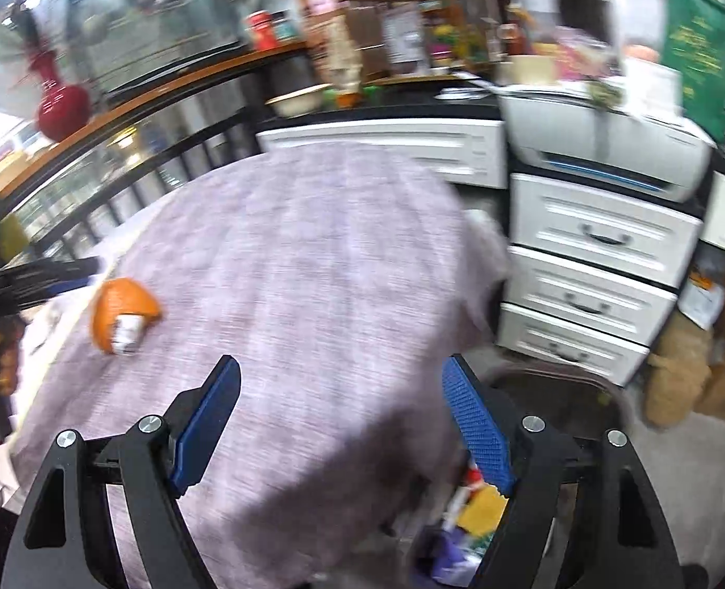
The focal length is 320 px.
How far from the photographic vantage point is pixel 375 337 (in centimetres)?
21.6

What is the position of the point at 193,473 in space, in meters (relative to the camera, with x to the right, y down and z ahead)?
(-0.043, 0.048, 0.066)

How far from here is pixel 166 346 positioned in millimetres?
251

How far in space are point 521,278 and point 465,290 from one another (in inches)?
21.46

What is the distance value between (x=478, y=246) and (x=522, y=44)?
0.722 metres

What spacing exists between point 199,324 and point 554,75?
699 mm

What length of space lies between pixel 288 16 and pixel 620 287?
1371mm

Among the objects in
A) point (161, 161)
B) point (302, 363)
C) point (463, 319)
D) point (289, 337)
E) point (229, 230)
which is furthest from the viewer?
point (161, 161)

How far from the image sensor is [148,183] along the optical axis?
3.912 feet

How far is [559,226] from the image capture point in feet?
1.888

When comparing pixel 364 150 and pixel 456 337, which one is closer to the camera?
pixel 456 337

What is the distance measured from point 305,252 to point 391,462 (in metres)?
0.209

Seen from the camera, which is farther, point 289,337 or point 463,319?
point 463,319

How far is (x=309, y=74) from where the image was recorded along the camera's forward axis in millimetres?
1113

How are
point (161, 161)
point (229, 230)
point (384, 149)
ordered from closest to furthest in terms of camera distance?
point (229, 230) < point (384, 149) < point (161, 161)

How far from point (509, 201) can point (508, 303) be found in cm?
28.2

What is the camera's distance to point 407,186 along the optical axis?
376mm

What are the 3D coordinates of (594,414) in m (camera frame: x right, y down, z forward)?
(0.292, 0.153, 0.305)

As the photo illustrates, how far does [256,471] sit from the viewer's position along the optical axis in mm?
156

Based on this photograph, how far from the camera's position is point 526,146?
0.501 m

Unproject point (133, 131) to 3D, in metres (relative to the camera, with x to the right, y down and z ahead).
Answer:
(-1.047, -0.743, 1.058)

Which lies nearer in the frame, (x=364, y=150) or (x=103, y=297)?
(x=103, y=297)

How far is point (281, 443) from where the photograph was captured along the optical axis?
0.169 metres
